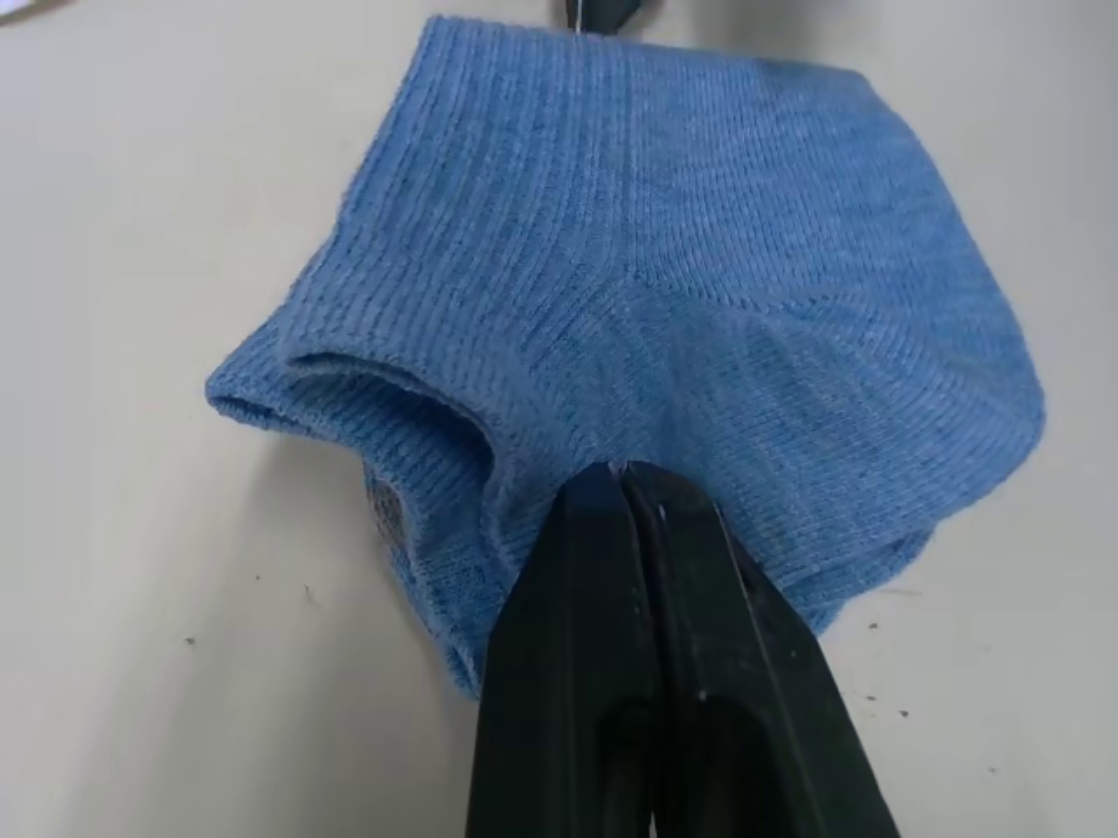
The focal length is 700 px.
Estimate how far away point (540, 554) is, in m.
0.07
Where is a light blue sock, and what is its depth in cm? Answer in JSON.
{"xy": [701, 266], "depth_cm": 11.2}
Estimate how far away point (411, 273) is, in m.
0.09
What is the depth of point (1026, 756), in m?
0.09
